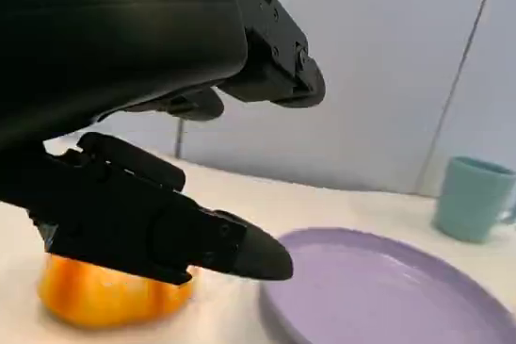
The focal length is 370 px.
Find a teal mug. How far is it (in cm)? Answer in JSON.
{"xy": [474, 199], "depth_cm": 45.1}
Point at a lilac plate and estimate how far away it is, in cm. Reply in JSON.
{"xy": [398, 313], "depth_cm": 29.8}
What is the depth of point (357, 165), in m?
0.593
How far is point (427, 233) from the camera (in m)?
0.473
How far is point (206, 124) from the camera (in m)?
0.557
